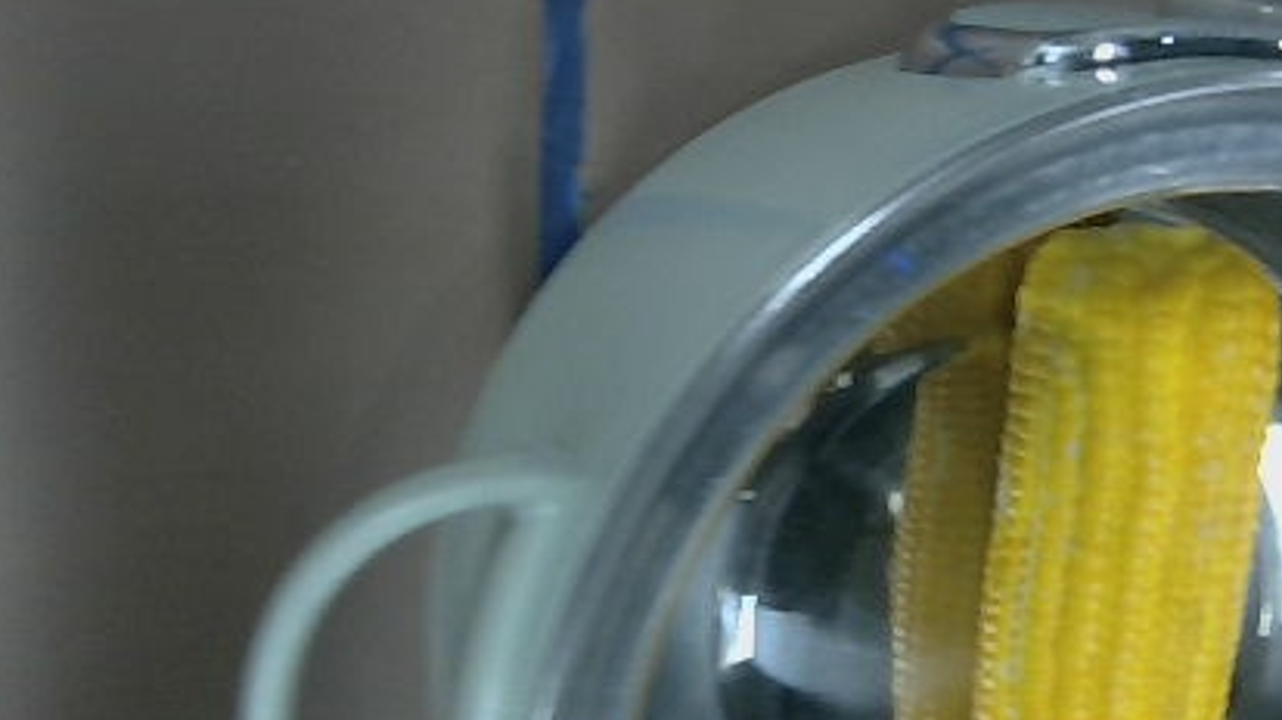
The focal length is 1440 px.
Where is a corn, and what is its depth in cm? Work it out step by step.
Location: (1146, 339)
Edges: (981, 626), (1233, 657)
Apparent size = sqrt((1233 - 981)^2 + (657 - 626)^2) = 254 px
Actual size: about 5.1 cm
Depth = focal length * actual size / apparent size = 1440 * 5.1 / 254 = 28.9 cm
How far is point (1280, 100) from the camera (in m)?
0.233
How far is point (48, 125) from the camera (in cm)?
30.3
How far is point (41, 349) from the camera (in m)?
0.310
